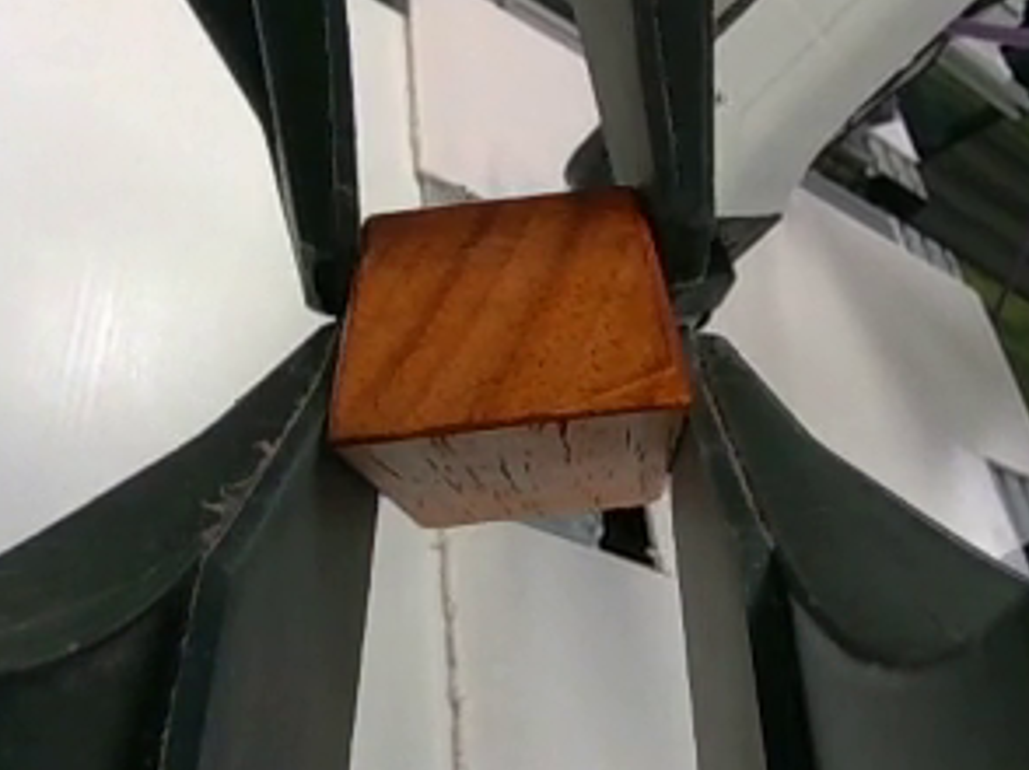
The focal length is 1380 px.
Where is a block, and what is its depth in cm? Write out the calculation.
Position in the image: (512, 362)
Endpoints: (338, 378), (682, 340)
Size in the image = √((682 - 338)² + (378 - 340)²) = 346 px
Real size ≈ 3.2 cm
Distance from the camera = focal length × real size / size in the image = 1380 × 3.2 / 346 = 12.8 cm
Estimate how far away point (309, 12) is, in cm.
13.7
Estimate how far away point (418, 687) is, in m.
0.076
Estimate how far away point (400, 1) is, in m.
0.844
